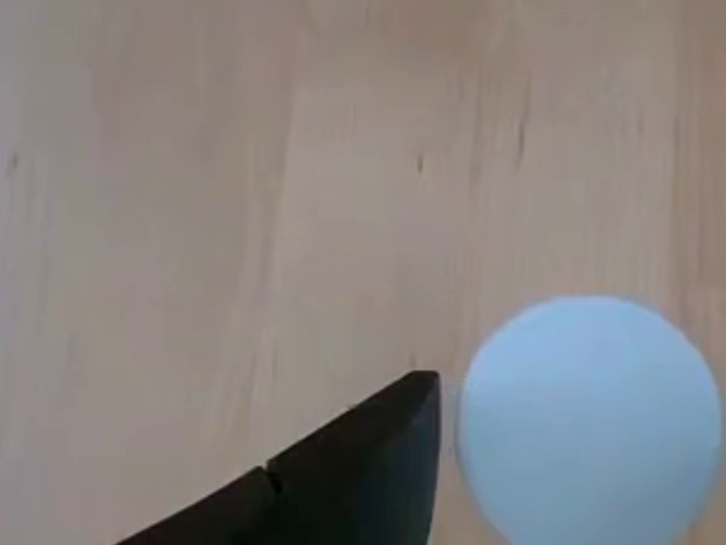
camera range to the surface at (672, 495) (inches):
3.6
sensor-to-surface at (509, 299) distance (inches):
6.7
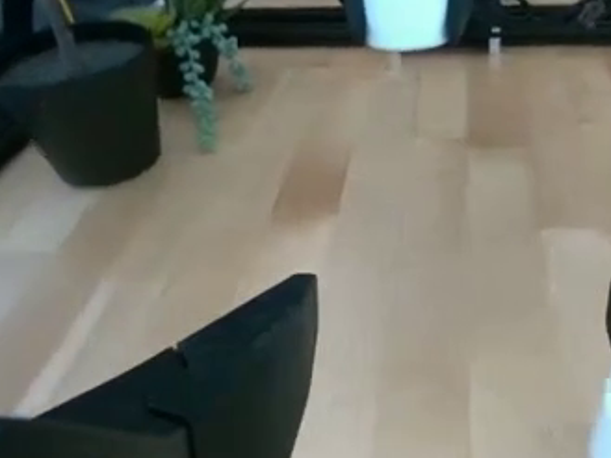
camera range to the surface at (26, 303) (inches):
15.6
sensor-to-surface at (338, 223) distance (inches):
16.3
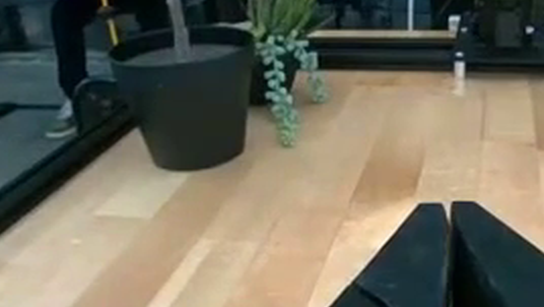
camera range to the surface at (344, 301) (inches):
2.8
sensor-to-surface at (15, 62) distance (inches):
130.7
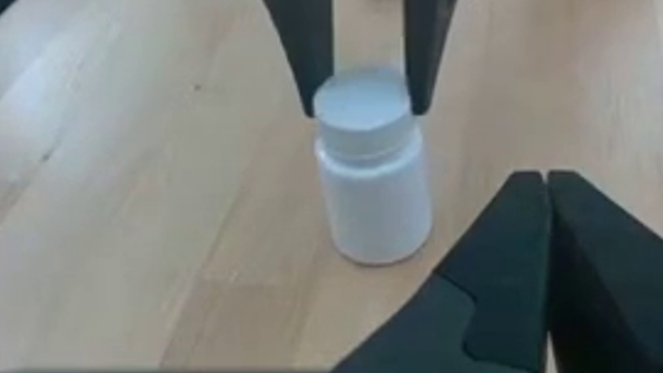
camera range to the surface at (185, 28) (inches):
18.2
sensor-to-surface at (13, 69) distance (inches):
17.7
